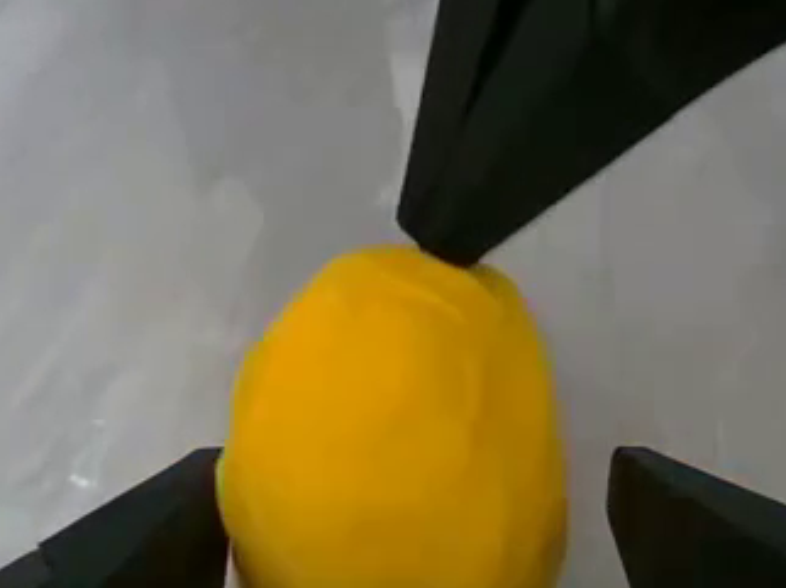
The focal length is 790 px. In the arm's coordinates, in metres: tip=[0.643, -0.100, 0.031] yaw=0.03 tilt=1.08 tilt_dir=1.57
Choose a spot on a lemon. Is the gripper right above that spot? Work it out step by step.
Lemon: at (399, 484)
Where the gripper would land: (421, 497)
Error right in the picture ≈ -0.005 m
Error up in the picture ≈ -0.013 m
Picture right, in the arm's axes = (cos(yaw), sin(yaw)) = (cos(0.03), sin(0.03)) = (1.000, 0.030)
Picture up, in the arm's axes = (-sin(yaw), cos(yaw)) = (-0.030, 1.000)
Move = error right × picture right + error up × picture up = -0.005 × (1.000, 0.030) + (-0.013) × (-0.030, 1.000) = (-0.005, -0.013) m
Target = tip + move = (0.643, -0.100) + (-0.005, -0.013) = (0.638, -0.113) m
Distance to move = √((-0.005)² + (-0.013)²) = 0.014 m
Lined up (within 0.02 m)? 0.014 < 0.02, so yes
